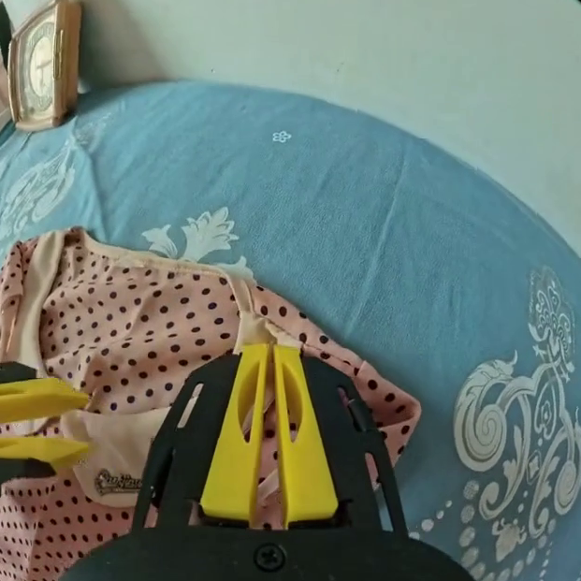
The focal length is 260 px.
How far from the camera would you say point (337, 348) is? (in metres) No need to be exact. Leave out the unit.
0.17
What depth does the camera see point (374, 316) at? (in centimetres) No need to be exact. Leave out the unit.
19
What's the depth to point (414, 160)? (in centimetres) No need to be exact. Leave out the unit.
27
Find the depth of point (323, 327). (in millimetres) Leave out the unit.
186
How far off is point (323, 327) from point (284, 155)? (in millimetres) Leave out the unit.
189
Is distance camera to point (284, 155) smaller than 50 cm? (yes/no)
yes
